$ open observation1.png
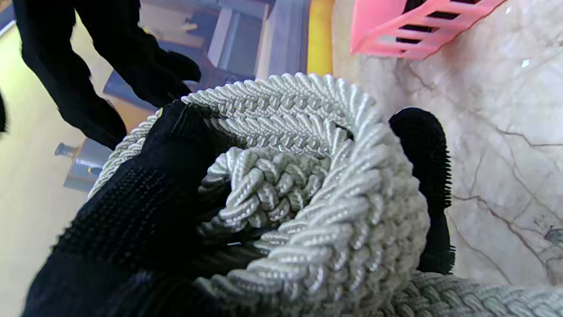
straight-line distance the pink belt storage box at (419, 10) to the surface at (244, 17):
541 millimetres
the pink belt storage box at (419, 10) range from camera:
254 millimetres
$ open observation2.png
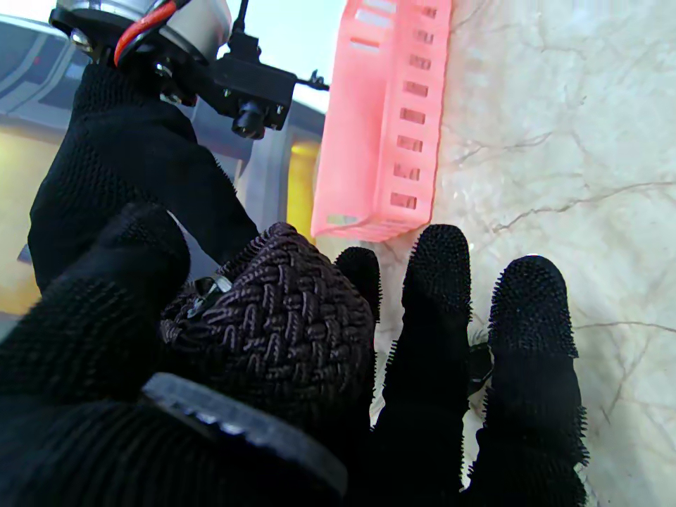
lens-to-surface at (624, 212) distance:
168 millimetres
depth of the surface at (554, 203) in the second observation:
205 millimetres
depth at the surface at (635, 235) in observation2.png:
162 millimetres
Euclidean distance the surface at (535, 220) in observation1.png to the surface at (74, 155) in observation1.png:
508 millimetres
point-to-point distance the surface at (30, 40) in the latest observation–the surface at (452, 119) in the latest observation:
1006 millimetres
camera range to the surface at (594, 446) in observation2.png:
161 millimetres
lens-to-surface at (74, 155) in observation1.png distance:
421 millimetres
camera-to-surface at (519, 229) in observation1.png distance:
197 millimetres
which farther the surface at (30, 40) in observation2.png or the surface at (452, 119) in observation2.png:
the surface at (30, 40) in observation2.png
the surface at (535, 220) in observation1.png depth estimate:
188 millimetres
